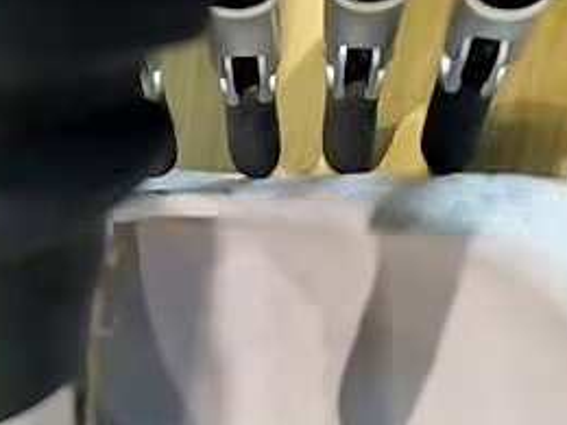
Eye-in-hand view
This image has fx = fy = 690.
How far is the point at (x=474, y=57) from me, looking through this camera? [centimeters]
The camera is 13.9 cm from the point at (x=474, y=57).
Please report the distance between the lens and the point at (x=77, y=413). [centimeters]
It's 7.1 cm away.
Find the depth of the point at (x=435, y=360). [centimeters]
Close to 15.5 cm.
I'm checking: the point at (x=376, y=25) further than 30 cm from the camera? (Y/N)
N
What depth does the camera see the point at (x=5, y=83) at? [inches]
The camera is 1.8 in from the point at (x=5, y=83).
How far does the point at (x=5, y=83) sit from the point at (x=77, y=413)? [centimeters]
Roughly 3.9 cm.
